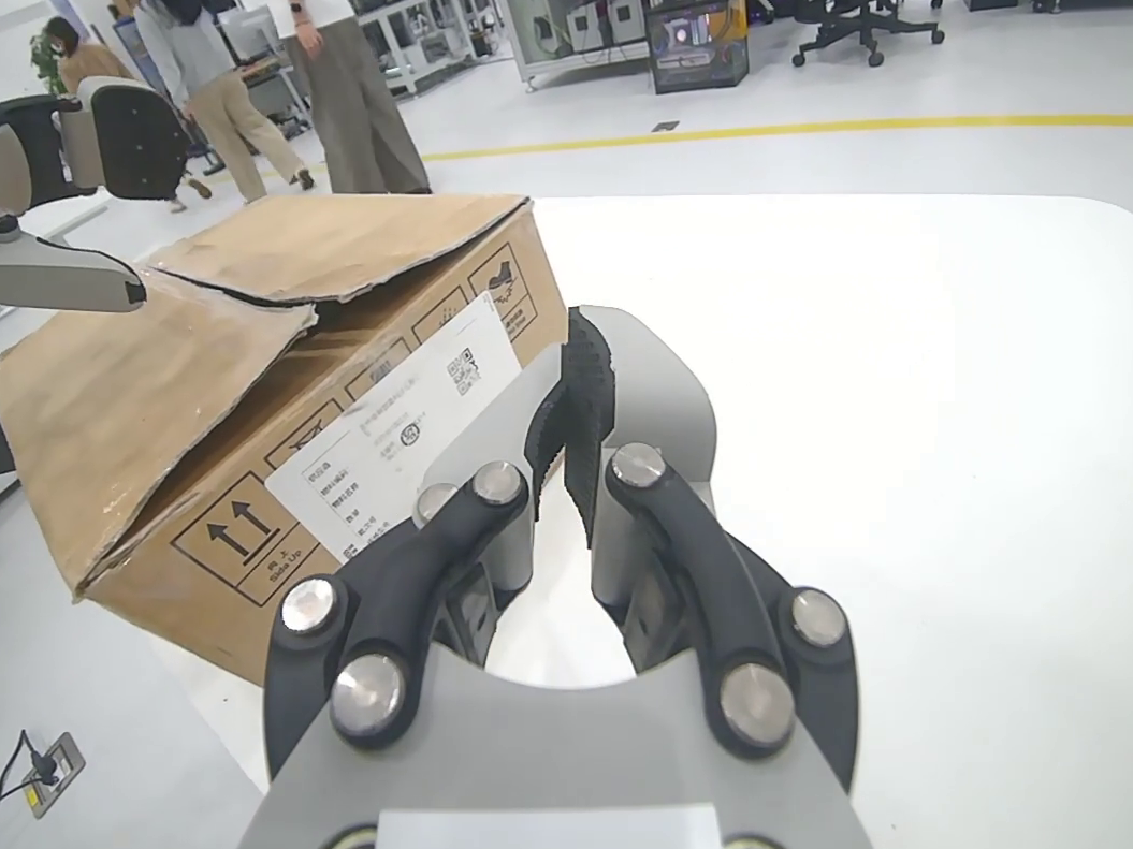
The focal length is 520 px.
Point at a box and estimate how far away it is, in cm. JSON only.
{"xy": [147, 427], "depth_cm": 19.4}
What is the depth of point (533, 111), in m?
3.160
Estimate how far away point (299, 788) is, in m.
0.056
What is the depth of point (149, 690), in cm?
93.9
